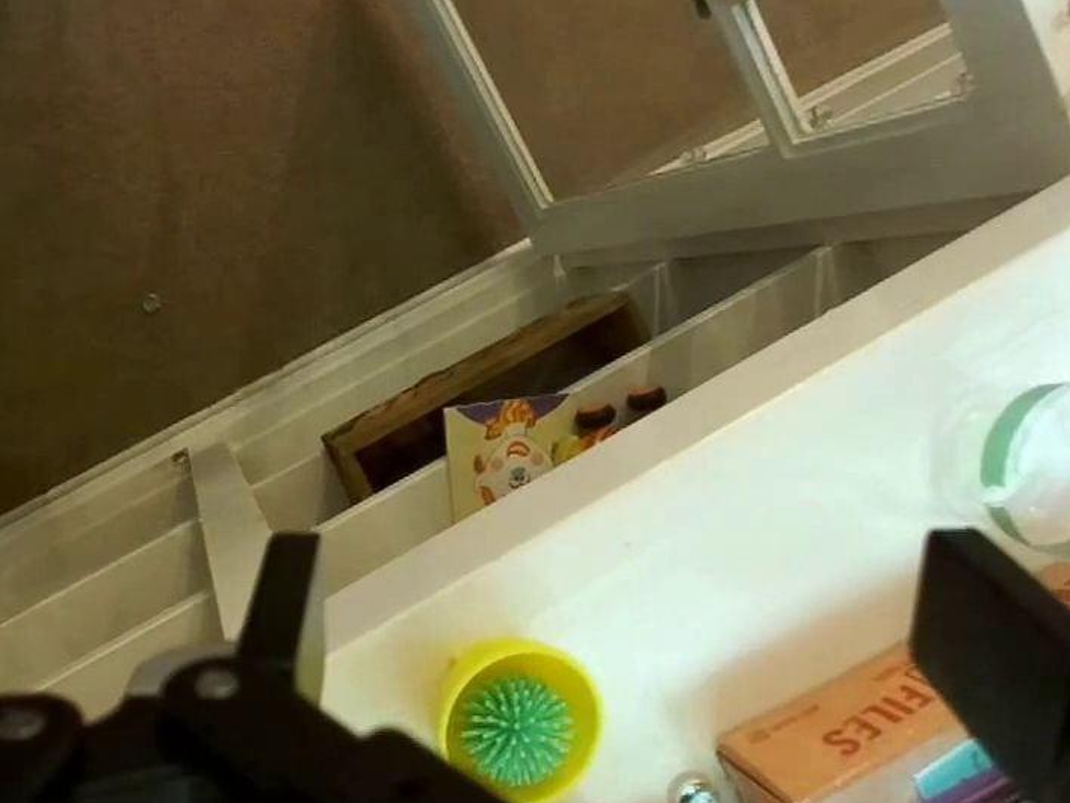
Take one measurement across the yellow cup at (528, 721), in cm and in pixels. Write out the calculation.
True size ≈ 6.0 cm
Opposite edges: (447, 669), (589, 761)
Apparent size = √((589 - 447)² + (761 - 669)²) = 169 px
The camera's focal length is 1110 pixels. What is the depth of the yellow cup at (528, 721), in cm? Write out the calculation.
Depth = focal length · true size / apparent size = 1110 · 6.0 / 169 = 39.4 cm
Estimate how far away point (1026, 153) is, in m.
0.608
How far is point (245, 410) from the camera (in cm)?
135.8
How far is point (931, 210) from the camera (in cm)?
71.3
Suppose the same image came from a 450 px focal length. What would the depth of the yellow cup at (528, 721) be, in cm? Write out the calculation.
Depth = focal length · true size / apparent size = 450 · 6.0 / 169 = 16.0 cm
